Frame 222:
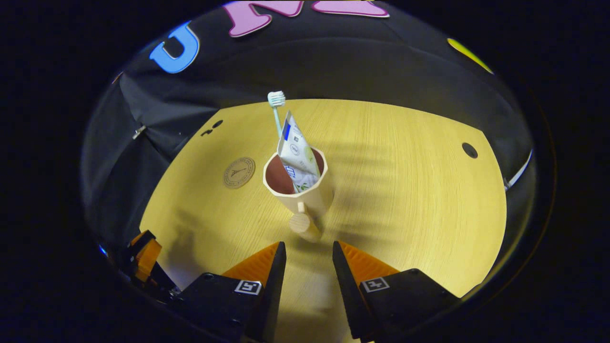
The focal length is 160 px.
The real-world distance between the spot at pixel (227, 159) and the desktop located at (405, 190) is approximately 42.2 centimeters.
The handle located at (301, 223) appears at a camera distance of 13.1 centimeters.
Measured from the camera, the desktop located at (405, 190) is 21.4 centimeters away.
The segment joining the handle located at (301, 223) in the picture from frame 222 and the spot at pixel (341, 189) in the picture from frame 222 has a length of 13.5 centimeters.
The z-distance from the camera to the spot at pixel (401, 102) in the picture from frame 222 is 31.6 centimeters.
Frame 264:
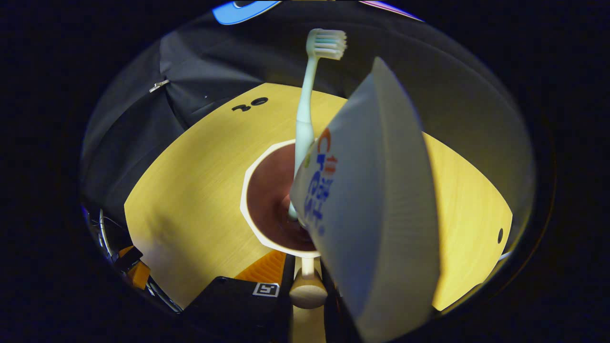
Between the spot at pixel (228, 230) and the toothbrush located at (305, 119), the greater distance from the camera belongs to the spot at pixel (228, 230).
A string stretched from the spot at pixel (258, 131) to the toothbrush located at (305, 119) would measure 28.4 centimeters.
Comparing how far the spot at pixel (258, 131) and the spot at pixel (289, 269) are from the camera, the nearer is the spot at pixel (289, 269).
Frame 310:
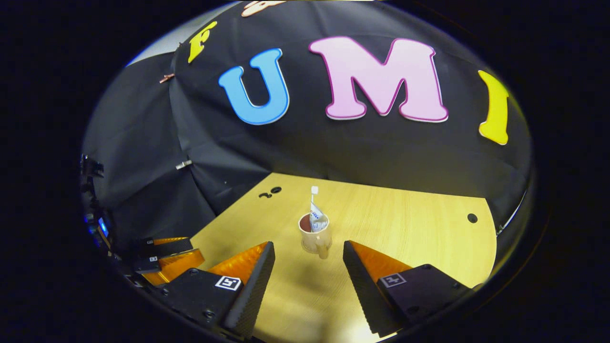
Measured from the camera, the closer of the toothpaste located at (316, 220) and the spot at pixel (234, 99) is the toothpaste located at (316, 220).
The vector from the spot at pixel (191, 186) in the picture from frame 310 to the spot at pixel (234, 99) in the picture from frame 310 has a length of 66.5 centimeters.
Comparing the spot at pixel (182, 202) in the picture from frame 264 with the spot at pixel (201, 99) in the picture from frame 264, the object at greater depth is the spot at pixel (201, 99) in the picture from frame 264.
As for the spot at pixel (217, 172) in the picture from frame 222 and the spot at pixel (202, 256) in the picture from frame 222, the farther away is the spot at pixel (217, 172) in the picture from frame 222.
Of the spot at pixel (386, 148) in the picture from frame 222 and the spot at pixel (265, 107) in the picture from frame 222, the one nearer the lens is the spot at pixel (386, 148) in the picture from frame 222.
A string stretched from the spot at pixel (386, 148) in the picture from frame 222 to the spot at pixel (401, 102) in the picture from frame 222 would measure 19.7 centimeters.
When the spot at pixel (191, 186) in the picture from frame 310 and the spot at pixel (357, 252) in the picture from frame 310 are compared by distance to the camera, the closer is the spot at pixel (357, 252) in the picture from frame 310.
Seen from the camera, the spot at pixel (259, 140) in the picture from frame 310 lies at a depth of 67.7 centimeters.
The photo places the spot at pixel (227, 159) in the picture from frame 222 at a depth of 38.2 centimeters.
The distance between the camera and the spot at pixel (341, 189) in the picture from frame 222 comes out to 24.8 centimeters.
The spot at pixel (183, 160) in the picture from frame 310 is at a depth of 72.1 centimeters.
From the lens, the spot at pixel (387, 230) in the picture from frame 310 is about 38.9 centimeters away.
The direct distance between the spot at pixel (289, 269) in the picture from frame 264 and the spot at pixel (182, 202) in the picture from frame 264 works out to 30.4 centimeters.
